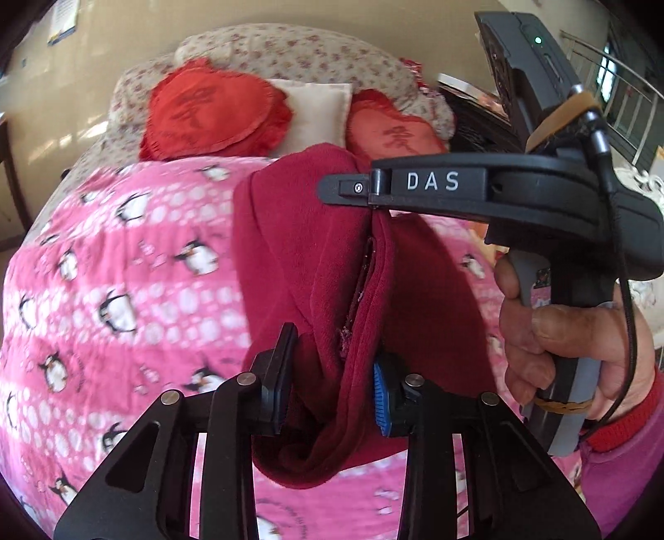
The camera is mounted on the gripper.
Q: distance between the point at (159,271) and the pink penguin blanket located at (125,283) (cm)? 4 cm
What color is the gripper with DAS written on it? It's mostly black with some grey on the handle.
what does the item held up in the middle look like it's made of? Soft fabric, maybe fleece
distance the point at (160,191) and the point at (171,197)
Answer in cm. 2 cm
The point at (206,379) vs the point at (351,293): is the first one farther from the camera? yep
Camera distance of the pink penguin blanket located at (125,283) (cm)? 20 cm
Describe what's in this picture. A black gripper holds up a dark red piece of fabric over a bed with a penguin-print cover, while a second handheld gripper labelled DAS, held by a person on the right, reaches in over the fabric.
